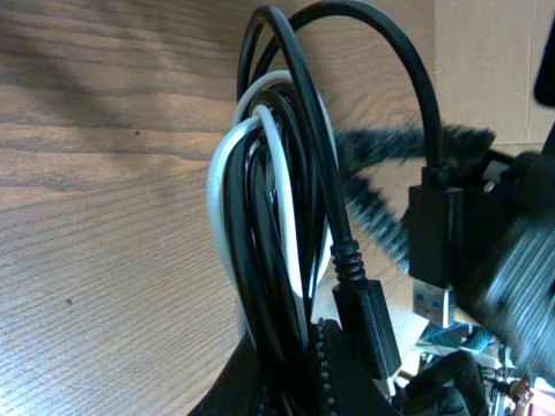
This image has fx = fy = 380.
In this picture, how far from the camera is the spot at pixel column 26, row 392, in centimetres? Just the number.
19.5
The spot at pixel column 19, row 213 — depth, in centimetres? Just the number.
18.8
Compute the depth of the spot at pixel column 201, row 262 in camera coordinates. Use centimetres. Just the number.
28.4
